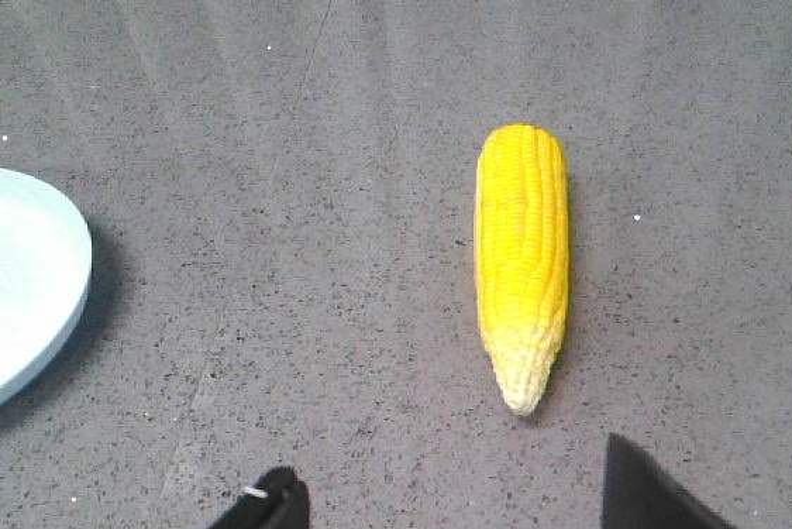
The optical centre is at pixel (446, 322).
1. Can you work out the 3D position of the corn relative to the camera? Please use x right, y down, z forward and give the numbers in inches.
[1.4, -1.5, 13.1]
